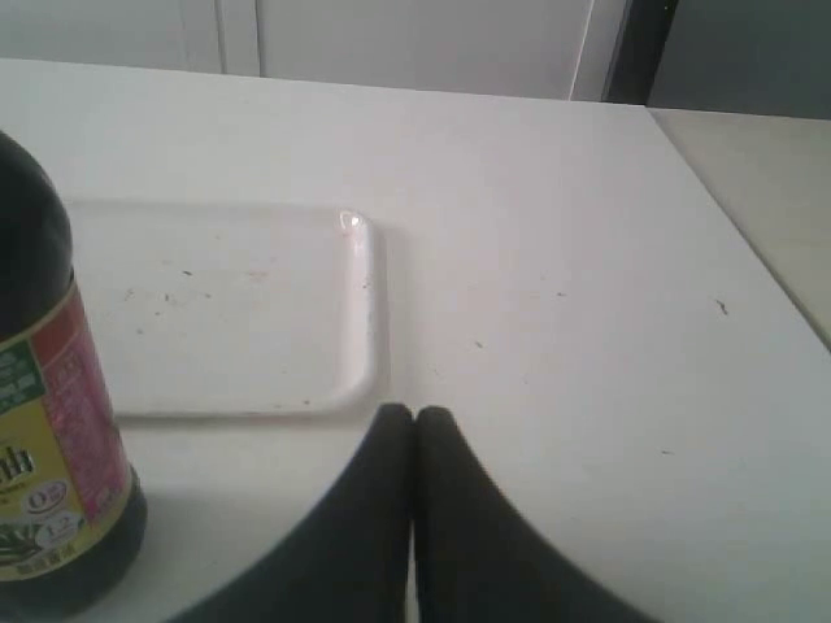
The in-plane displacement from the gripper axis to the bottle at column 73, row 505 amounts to 105 mm left and 63 mm down.
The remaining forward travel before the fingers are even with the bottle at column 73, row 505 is 65 mm.
